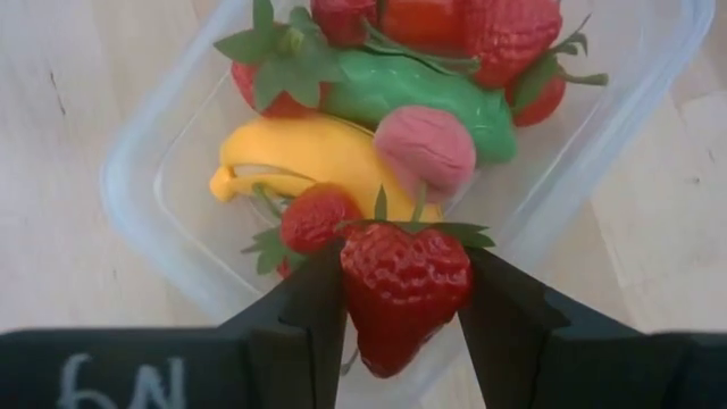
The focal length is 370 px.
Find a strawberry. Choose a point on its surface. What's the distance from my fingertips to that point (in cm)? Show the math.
Where the fingertips would meet: at (396, 266), depth ≈ 10.9 cm
Strawberry: at (403, 278), depth ≈ 8.2 cm
Forward = object depth − fingertip depth = 8.2 − 10.9 = -2.7 cm
Right of the fingertips ≈ -0.1 cm
Down from the fingertips ≈ -0.2 cm
Total distance = √(forward² + right² + down²) = √((-2.7)² + (-0.1)² + (-0.2)²) = 2.7 cm
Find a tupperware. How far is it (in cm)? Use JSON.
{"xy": [138, 183], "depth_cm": 16.6}
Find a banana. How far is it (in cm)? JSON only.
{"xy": [308, 160], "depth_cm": 12.4}
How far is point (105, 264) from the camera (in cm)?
16.4
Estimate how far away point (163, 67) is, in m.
0.17
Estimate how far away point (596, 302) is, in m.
0.15
